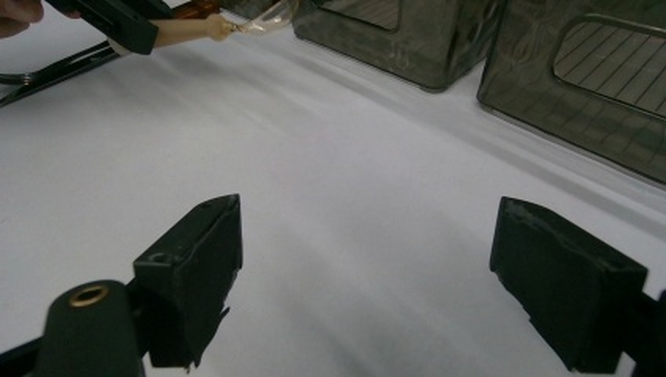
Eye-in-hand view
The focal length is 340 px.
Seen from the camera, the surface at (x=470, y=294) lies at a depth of 132mm.
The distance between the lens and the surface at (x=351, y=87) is 235mm.
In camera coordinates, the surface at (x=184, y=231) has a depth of 74mm.
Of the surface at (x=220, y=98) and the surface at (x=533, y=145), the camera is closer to the surface at (x=533, y=145).
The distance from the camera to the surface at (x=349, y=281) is 141mm.
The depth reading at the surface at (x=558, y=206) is 156mm.
